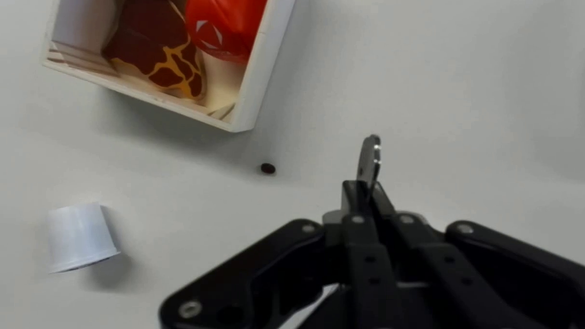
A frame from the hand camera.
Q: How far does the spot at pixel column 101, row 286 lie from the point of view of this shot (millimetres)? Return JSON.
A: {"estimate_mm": 311}
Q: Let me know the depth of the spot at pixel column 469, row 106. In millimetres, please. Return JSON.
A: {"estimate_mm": 264}
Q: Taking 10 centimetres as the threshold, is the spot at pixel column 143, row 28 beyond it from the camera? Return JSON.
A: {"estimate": true}
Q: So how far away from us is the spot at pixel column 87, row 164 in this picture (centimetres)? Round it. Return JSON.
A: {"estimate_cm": 30}
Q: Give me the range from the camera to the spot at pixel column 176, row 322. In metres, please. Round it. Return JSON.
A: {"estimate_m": 0.08}
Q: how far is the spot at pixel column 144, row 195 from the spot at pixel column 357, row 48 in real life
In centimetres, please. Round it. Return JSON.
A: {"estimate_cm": 21}
